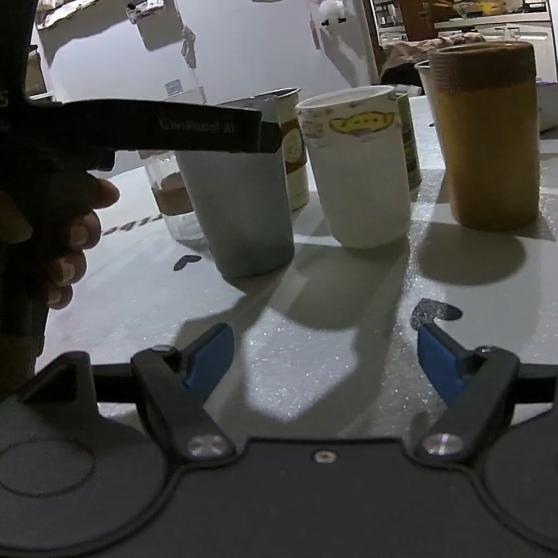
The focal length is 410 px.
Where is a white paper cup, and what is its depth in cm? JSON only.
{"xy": [351, 129], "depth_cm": 22.5}
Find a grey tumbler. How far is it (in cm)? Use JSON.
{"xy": [237, 192], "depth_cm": 24.5}
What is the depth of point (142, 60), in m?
1.176
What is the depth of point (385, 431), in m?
0.145
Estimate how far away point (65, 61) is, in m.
1.124
